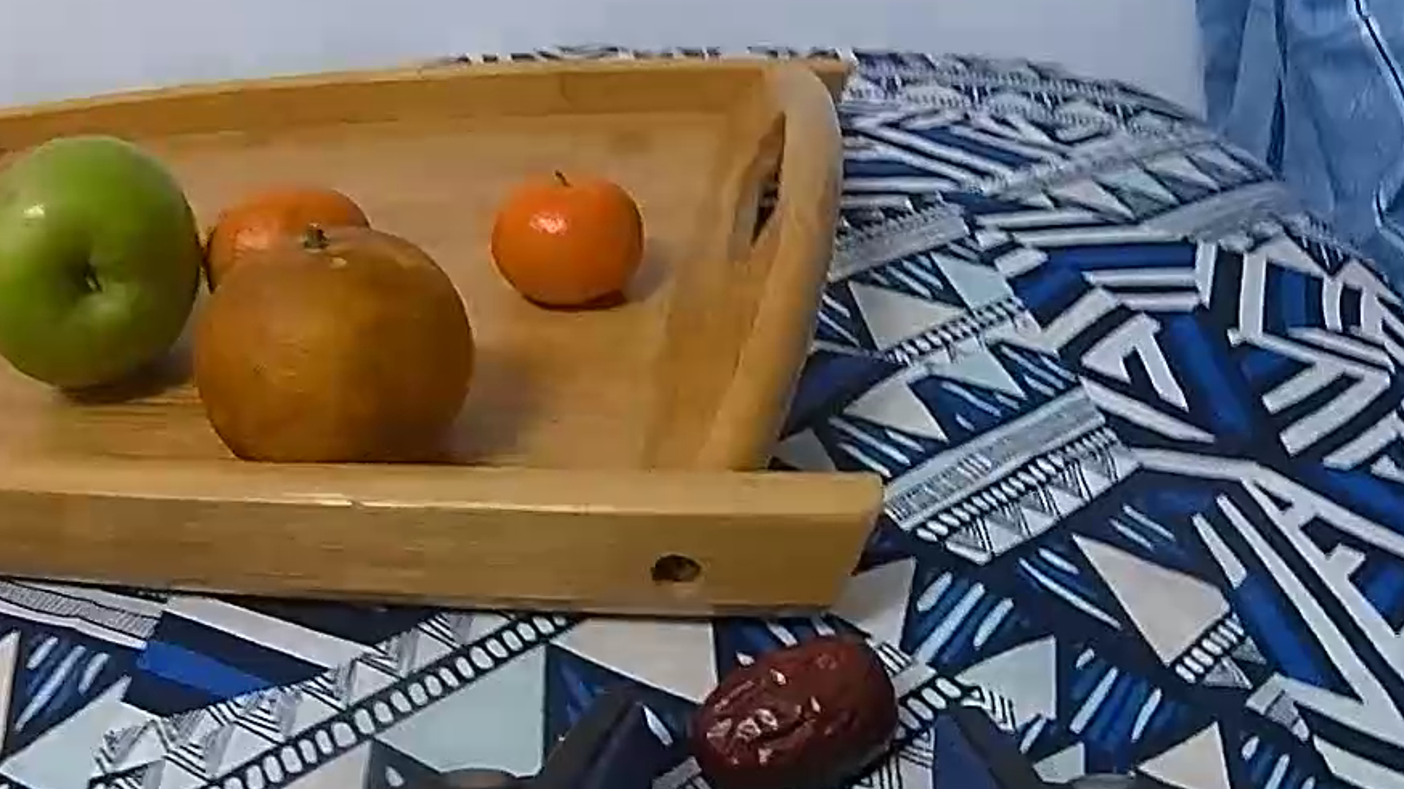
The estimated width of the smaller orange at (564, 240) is 3.5 cm.
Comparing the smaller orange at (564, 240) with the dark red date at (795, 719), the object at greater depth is the smaller orange.
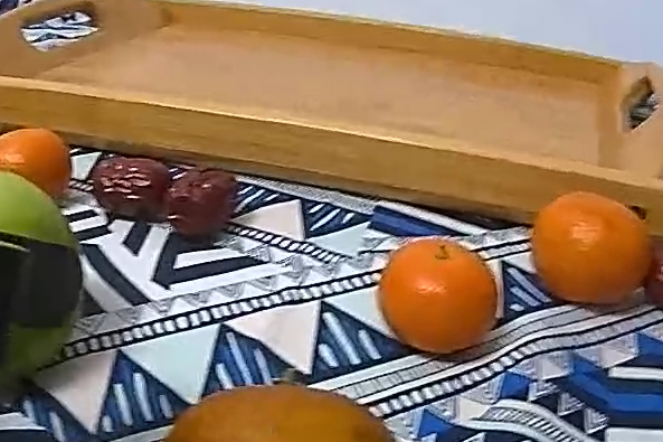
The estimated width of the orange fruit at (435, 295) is 3.4 cm.
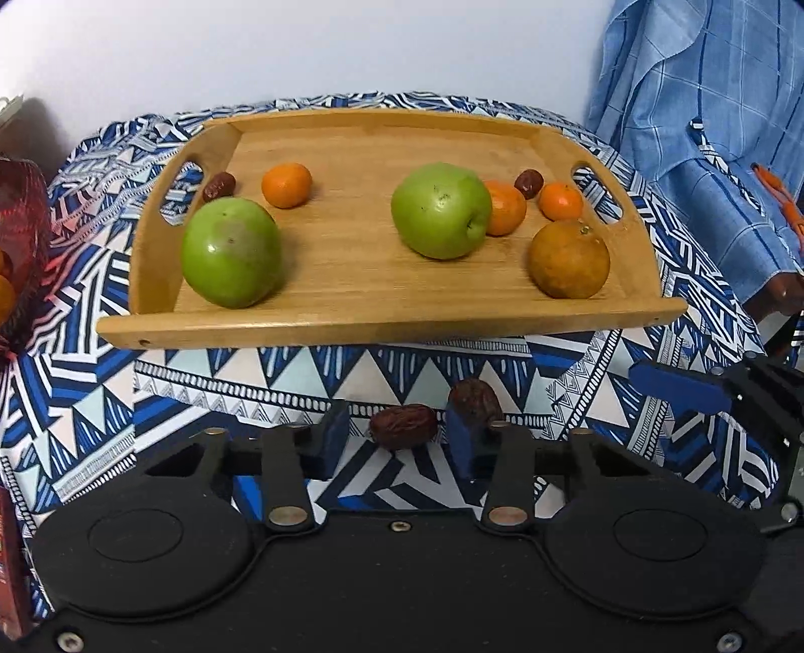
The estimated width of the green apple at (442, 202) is 5.7 cm.
